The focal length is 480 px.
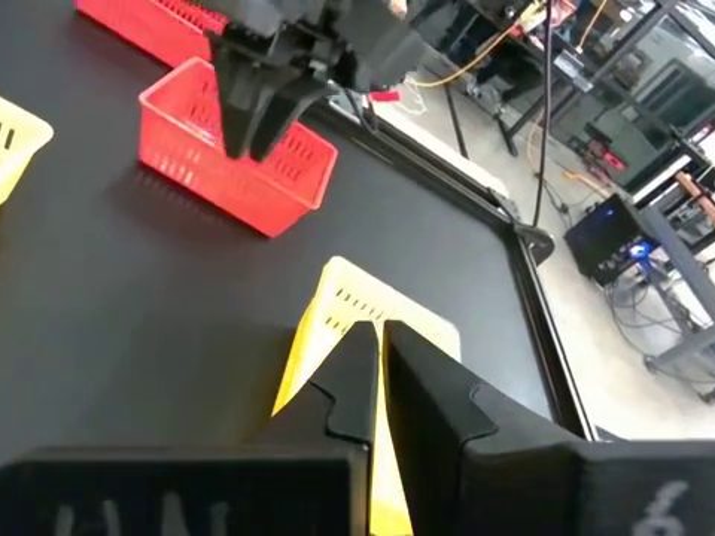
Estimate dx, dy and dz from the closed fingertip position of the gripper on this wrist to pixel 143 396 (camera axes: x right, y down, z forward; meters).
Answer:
(-0.125, 0.053, 0.155)

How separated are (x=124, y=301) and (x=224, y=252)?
92 millimetres

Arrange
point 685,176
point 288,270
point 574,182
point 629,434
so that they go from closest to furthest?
point 288,270 < point 629,434 < point 685,176 < point 574,182

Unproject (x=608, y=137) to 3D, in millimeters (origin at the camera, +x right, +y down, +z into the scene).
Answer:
(2282, -1187, 4487)

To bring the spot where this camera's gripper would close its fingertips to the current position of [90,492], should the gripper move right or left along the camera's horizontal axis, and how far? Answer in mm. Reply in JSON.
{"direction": "left", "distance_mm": 26}

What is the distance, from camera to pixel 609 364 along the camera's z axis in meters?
2.702

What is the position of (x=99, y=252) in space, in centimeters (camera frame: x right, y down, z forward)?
(-16.5, -1.0, 30.6)

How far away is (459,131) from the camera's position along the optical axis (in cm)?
354.9

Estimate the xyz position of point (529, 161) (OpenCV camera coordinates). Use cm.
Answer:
(142.2, -88.3, 407.9)

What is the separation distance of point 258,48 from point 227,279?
159 mm

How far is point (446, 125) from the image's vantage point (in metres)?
3.532

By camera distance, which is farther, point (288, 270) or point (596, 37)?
point (596, 37)

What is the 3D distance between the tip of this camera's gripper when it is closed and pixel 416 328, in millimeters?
256

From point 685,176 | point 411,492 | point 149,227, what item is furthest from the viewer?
point 685,176

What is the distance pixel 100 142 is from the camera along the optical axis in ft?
1.208

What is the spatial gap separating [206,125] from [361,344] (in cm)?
41.1

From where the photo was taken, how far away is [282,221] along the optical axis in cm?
39.2

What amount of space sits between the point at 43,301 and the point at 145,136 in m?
0.150

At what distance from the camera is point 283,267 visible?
0.399 meters

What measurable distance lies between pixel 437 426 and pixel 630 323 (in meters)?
3.688

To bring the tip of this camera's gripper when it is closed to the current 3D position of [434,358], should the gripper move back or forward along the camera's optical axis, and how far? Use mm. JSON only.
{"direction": "back", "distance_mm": 23}

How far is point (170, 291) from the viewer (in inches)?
12.58

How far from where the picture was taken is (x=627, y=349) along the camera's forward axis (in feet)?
9.757

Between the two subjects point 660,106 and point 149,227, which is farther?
point 660,106

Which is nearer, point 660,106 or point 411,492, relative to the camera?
point 411,492

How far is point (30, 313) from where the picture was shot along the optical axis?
257mm

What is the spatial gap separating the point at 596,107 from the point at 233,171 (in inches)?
188.13
